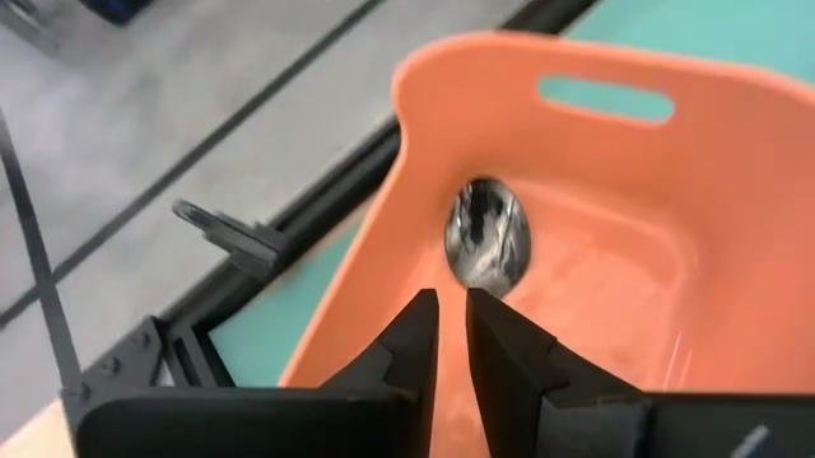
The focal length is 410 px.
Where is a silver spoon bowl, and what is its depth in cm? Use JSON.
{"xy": [485, 232], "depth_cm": 18.1}
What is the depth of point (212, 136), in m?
1.572
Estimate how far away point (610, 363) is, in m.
0.168
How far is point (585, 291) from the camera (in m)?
0.181
